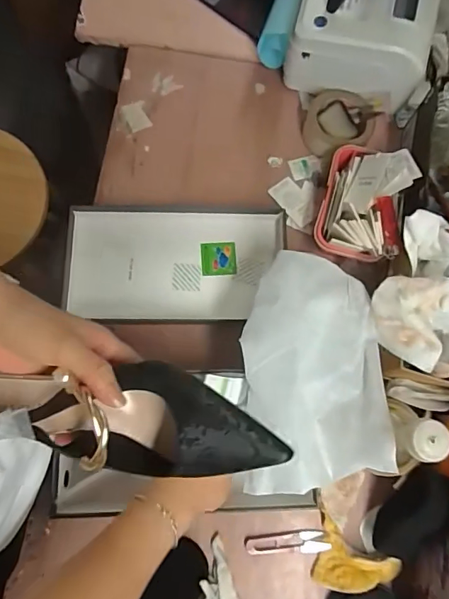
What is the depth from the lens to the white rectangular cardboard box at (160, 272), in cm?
64.5
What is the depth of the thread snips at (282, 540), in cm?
57.7
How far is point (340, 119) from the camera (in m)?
0.672
